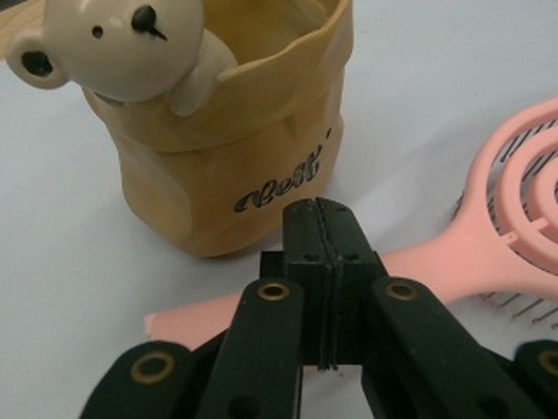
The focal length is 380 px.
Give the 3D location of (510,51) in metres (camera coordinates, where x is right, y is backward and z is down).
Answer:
(0.120, -0.197, -0.082)

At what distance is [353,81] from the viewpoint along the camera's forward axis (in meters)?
0.191

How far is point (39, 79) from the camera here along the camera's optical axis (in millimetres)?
66

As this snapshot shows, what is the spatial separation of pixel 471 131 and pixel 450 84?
31mm

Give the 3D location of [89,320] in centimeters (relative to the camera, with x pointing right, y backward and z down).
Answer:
(-6.8, -13.4, 4.0)

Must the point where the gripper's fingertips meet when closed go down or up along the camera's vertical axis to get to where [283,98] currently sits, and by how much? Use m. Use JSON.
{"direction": "up", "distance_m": 0.035}

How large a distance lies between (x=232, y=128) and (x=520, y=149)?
0.099 metres

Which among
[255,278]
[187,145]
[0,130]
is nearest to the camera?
[187,145]

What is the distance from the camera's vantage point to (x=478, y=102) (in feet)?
0.590

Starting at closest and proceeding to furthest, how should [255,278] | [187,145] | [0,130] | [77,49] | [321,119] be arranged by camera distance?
1. [77,49]
2. [187,145]
3. [321,119]
4. [255,278]
5. [0,130]

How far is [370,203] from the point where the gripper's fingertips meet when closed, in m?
0.051

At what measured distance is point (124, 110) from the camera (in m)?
0.083

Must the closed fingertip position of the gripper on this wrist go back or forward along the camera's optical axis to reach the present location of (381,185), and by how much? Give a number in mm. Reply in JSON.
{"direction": "forward", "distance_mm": 44}

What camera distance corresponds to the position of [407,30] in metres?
0.209

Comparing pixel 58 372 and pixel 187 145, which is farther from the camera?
pixel 58 372

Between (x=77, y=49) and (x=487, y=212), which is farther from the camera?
(x=487, y=212)

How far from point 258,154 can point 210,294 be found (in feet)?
0.198

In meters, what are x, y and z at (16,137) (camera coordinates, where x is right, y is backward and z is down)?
(-0.128, -0.181, -0.035)

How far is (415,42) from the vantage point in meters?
0.204

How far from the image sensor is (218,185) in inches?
4.17

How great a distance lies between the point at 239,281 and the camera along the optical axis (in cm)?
13.9

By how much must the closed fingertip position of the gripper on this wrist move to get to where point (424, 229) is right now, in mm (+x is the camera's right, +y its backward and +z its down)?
(48, -34, 0)

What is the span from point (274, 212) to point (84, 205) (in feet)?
0.286

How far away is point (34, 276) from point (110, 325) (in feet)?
0.129

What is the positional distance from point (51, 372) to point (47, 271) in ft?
0.126

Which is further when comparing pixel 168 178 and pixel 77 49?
pixel 168 178

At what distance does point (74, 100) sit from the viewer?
192 millimetres
